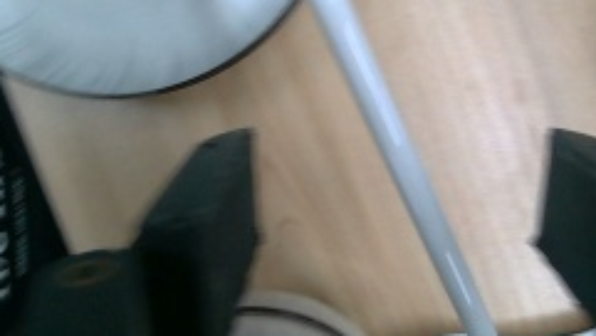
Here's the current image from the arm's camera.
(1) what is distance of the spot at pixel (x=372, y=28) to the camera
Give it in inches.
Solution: 9.4 inches
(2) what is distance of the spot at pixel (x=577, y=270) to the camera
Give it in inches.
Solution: 3.4 inches
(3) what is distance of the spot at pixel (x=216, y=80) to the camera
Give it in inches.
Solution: 9.8 inches
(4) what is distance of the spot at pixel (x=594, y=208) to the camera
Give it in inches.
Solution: 3.1 inches
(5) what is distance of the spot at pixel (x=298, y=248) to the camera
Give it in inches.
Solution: 9.9 inches
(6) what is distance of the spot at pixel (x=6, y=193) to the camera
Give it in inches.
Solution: 11.8 inches
